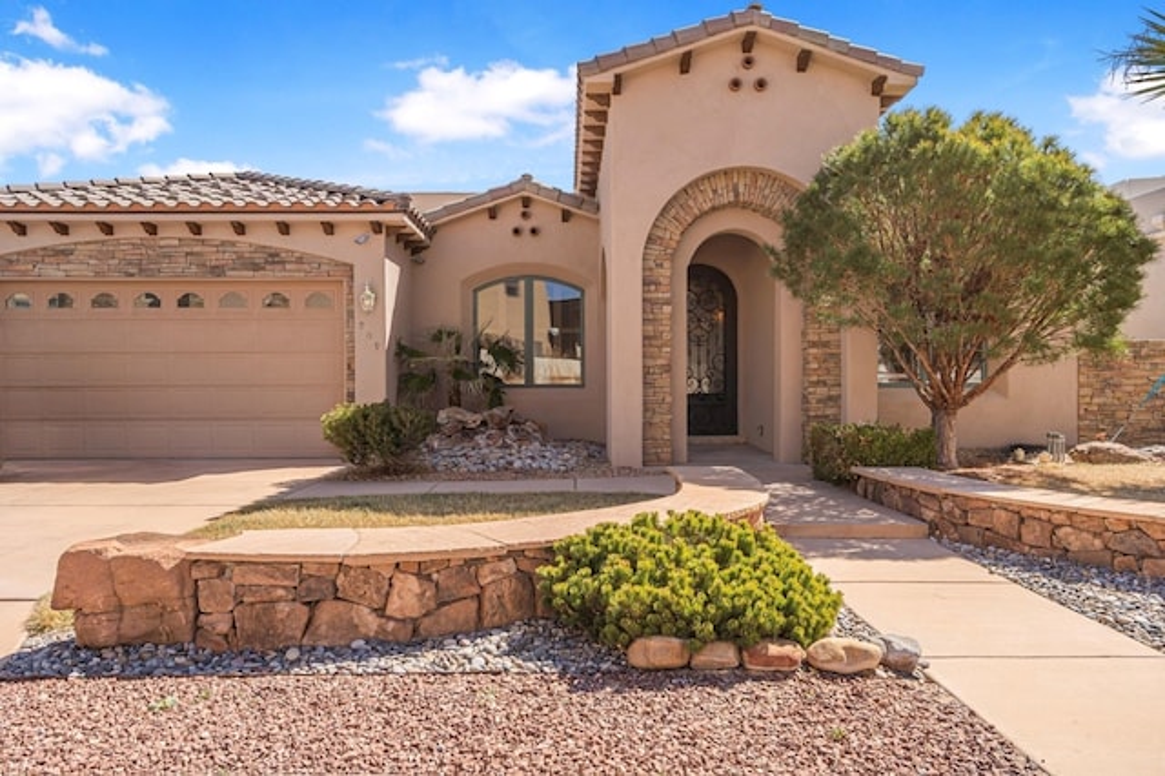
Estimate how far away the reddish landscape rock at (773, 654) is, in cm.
415.2
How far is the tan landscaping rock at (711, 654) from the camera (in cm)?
418.0
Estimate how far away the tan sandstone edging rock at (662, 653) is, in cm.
418.8
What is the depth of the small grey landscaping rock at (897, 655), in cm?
420.3
